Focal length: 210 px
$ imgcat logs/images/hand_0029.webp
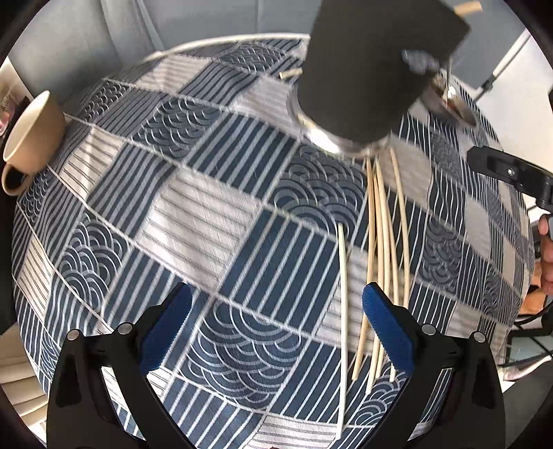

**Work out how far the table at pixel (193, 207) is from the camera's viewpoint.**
5.9in

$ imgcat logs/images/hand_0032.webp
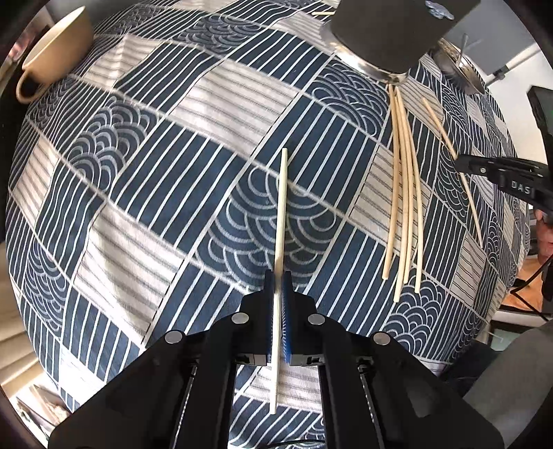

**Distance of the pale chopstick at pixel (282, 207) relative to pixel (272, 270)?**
1.6in

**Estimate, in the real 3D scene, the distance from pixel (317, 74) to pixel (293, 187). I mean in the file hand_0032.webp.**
4.4in

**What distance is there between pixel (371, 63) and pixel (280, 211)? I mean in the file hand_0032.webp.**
7.8in

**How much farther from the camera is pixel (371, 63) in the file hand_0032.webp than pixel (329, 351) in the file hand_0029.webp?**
1.1in

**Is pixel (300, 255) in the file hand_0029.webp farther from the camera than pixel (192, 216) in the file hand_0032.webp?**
yes

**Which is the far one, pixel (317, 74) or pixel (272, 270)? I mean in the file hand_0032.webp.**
pixel (317, 74)

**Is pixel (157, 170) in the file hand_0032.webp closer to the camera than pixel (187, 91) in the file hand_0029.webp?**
yes

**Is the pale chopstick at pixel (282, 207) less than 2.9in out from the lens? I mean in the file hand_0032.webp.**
no

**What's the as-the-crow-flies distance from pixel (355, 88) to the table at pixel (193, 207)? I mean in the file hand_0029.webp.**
5.8in

